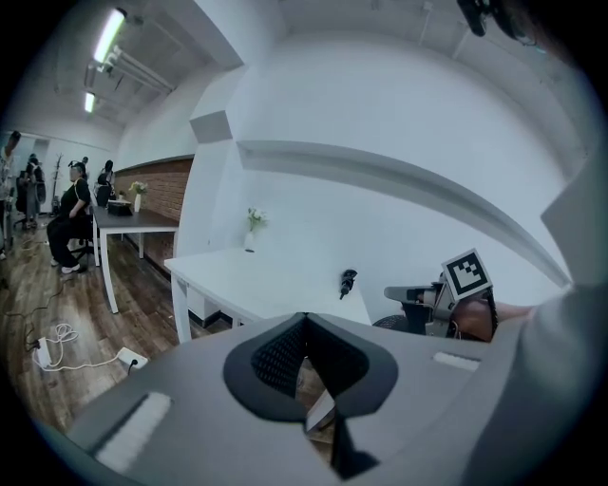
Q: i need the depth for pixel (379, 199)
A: 79.3 centimeters
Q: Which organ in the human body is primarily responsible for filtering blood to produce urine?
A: The kidney.
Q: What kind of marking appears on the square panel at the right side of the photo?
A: A black-and-white fiducial marker pattern.
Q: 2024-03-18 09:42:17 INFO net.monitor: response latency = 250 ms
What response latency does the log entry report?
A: The log entry reports a response latency of 250 ms.
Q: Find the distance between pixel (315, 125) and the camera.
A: 70.1 centimeters
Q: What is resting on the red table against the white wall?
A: The table is white, not red; it holds a vase of flowers and a black object.
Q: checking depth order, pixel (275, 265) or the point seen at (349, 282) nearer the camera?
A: the point seen at (349, 282)
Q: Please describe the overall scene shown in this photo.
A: The photo is a wide, distorted view of an indoor room with white walls, a wood-look floor and bright ceiling lights. Tables with flowers in vases stand along the walls, and several people are visible in the background on the left. A dark gripper occupies the lower foreground, and a white power strip with cables lies on the floor.
